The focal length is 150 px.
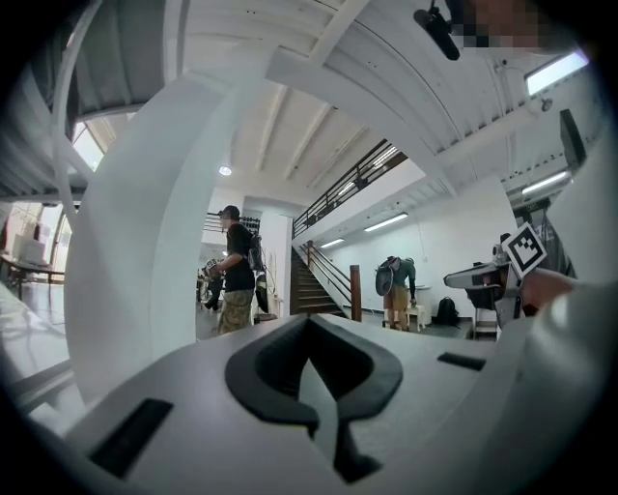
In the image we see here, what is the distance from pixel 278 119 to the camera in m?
4.089

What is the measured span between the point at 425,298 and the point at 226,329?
3233 mm

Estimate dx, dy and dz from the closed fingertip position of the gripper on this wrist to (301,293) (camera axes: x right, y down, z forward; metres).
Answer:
(-0.160, 1.155, 3.349)

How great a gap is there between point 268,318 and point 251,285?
35.52 inches

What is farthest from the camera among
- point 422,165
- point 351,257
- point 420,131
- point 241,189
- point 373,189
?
point 241,189

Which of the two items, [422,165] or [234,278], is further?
[422,165]

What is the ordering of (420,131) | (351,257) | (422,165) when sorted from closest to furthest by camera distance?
(420,131) < (422,165) < (351,257)

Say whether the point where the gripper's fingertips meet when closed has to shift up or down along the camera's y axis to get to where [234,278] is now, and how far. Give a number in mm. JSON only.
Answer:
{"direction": "down", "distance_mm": 276}

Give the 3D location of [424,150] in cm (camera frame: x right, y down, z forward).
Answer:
(153.6, -124.2, 140.8)

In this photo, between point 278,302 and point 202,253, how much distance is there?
202.20 inches

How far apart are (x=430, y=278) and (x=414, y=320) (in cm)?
96.2

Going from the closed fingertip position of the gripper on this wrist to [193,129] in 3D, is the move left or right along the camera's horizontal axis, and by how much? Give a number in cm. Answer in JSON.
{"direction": "left", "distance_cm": 23.7}

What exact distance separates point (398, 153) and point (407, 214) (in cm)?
130.7

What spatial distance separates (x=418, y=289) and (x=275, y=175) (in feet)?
24.425

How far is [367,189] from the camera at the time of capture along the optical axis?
284.8 cm

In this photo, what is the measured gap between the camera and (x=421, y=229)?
291.2cm

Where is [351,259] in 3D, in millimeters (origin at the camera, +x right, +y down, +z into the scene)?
(1535, 543, 5035)

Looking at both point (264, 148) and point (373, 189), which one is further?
point (264, 148)

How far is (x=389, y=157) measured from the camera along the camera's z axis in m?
2.698

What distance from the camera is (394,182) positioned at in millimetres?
2254

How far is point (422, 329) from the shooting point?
1986 millimetres

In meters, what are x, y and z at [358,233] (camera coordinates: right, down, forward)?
(1.745, -0.375, 4.822)

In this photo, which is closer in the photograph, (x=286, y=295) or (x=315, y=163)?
(x=286, y=295)

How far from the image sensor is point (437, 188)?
7.591 feet

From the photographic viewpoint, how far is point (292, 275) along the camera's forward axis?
2316mm

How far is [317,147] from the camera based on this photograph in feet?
17.583

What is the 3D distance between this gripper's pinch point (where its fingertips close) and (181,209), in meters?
0.323
